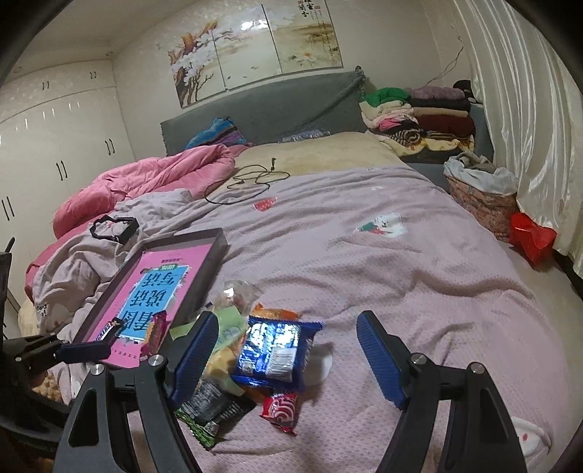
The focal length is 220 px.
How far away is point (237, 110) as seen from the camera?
1.80 metres

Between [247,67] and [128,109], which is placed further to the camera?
[128,109]

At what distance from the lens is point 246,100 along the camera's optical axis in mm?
1751

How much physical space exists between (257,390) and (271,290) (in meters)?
0.13

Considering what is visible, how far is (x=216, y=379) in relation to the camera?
0.562 ft

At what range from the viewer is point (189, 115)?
1.88 meters

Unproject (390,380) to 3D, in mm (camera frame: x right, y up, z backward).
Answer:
(39, -49, -70)

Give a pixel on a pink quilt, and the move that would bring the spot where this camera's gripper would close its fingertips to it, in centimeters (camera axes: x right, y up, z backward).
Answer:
(146, 182), offset (-69.4, 38.6, -75.5)

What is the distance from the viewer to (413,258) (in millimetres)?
255

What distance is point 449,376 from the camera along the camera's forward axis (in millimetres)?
60

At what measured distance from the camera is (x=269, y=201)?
0.55 m

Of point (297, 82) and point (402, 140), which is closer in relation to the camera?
point (402, 140)

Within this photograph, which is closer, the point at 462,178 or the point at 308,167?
the point at 308,167

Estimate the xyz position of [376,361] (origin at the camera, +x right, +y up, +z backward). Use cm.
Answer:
(3.9, -4.7, -8.5)

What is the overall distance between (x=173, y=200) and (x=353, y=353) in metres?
0.71

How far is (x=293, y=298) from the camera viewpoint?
259mm

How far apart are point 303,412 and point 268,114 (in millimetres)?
2190

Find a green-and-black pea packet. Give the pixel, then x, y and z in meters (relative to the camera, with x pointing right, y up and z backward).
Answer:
(206, 411), at (-0.074, -0.140, -0.153)

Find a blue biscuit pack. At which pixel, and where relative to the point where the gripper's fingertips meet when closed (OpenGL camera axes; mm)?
(273, 351), offset (-14, -44, -44)

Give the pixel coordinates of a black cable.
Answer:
(248, 180)

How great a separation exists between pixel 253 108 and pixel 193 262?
1.98m

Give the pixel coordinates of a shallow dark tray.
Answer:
(215,237)

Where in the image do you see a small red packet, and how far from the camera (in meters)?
[281,408], 0.151 meters
